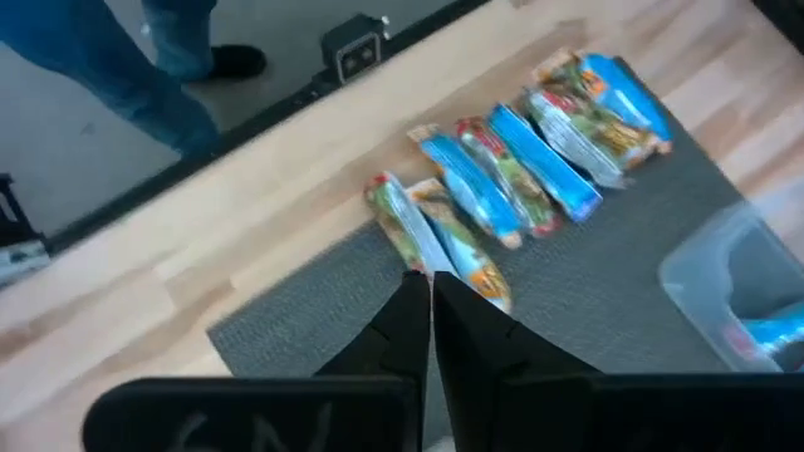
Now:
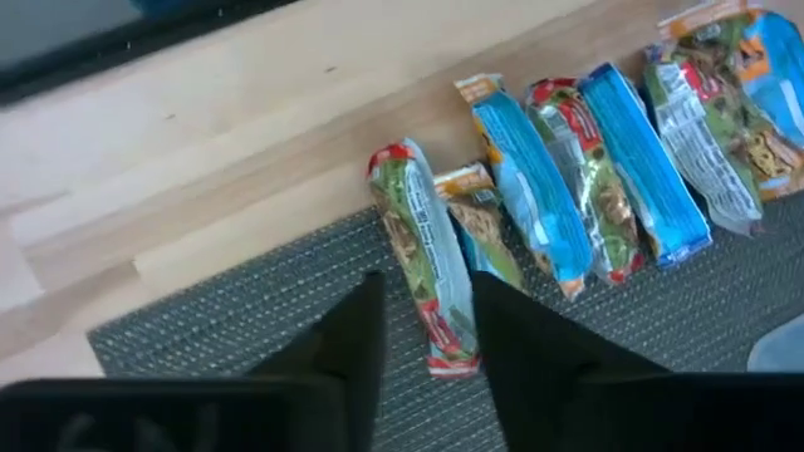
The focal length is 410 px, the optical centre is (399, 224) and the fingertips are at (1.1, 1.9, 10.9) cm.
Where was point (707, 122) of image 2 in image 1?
[574, 124]
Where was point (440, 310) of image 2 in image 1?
[425, 269]
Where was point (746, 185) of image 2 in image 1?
[608, 156]
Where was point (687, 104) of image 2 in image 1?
[558, 116]
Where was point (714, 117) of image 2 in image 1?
[577, 120]
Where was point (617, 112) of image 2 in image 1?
[512, 130]
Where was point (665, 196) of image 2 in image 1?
[557, 174]
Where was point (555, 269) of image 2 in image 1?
[496, 231]
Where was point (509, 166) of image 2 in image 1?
[450, 174]
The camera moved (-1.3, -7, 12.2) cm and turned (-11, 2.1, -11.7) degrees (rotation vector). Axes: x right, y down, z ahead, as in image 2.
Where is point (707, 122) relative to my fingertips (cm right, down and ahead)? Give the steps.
Match in image 1: (574, 124)
Lens distortion: small
Without the rotation = (574, 124) rotated by (11, -2.1, 11.7) degrees = (592, 77)
Parallax in x = 592 - 707 = -115 px
Pixels from centre = 592 - 399 = 193 px
Depth = (focal length × move right - pixels from centre × move ahead) / parallax = (410 × (-1.3) - 193 × 12.2) / (-115) = (-533 - 2354.6) / (-115) = -2887.6 / (-115) = 25.1 cm
Right of the camera ≈ 19.2 cm
Down from the camera ≈ -6.3 cm
Offset = (right, down, depth) - fingertips = (19.2, -6.3, 25.1) - (1.1, 1.9, 10.9) = (18.1, -8.2, 14.2) cm
If I closed now, would that point be between the fingertips? no
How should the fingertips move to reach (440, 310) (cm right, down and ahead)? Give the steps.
Match in image 1: (425, 269)
Lens distortion: small
Without the rotation = (425, 269) rotated by (11, -2.1, 11.7) degrees = (408, 193)
Parallax in y = 193 - 310 = -117 px
Pixels from centre = 193 - 224 = -31 px
Depth = (focal length × move down - pixels from centre × move ahead) / parallax = (410 × (-7) - (-31) × 12.2) / (-117) = (-2870 - (-378.2)) / (-117) = -2491.8 / (-117) = 21.3 cm
Right of the camera = (x - centre x) × depth / focal length = (440 - 399) × 21.3 / 410 = 2.1 cm
Down from the camera = (y - centre y) × depth / focal length = (310 - 224) × 21.3 / 410 = 4.5 cm
Offset = (right, down, depth) - fingertips = (2.1, 4.5, 21.3) - (1.1, 1.9, 10.9) = (1.0, 2.6, 10.4) cm
If I closed now, would that point be between the fingertips? no
